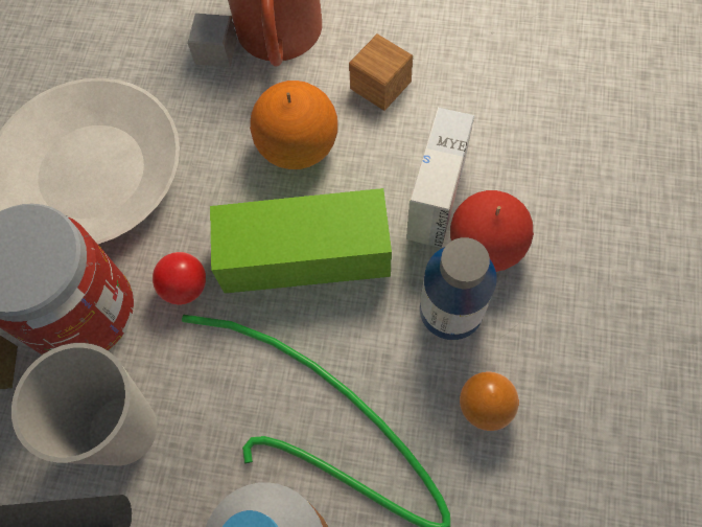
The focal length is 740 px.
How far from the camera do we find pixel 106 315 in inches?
20.19

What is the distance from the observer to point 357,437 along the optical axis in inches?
20.52

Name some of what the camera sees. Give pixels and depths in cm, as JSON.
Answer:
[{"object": "mug", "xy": [290, 27], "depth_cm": 61.4}, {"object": "ball", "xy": [179, 278], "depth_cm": 53.2}, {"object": "plate", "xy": [87, 155], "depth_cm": 61.4}, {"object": "cup", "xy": [82, 409], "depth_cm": 51.2}]

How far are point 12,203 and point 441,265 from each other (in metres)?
0.35

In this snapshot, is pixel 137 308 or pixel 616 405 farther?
pixel 137 308

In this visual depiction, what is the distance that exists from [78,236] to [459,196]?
29.0 centimetres

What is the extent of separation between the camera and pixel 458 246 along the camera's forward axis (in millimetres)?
470

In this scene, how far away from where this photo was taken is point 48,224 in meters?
0.47

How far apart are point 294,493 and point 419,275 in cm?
21.7

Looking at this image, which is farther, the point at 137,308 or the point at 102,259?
the point at 137,308

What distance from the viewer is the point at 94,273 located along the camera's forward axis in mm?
481

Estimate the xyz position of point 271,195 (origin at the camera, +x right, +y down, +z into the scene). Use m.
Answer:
(-0.065, -0.056, 0.598)

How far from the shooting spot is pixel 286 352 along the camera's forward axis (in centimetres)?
54.2

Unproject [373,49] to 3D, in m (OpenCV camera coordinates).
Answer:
(0.018, -0.175, 0.604)

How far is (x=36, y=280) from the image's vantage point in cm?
45.8

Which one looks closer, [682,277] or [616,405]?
[616,405]

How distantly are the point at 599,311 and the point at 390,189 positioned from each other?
0.18m

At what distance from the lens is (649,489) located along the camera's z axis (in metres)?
0.50
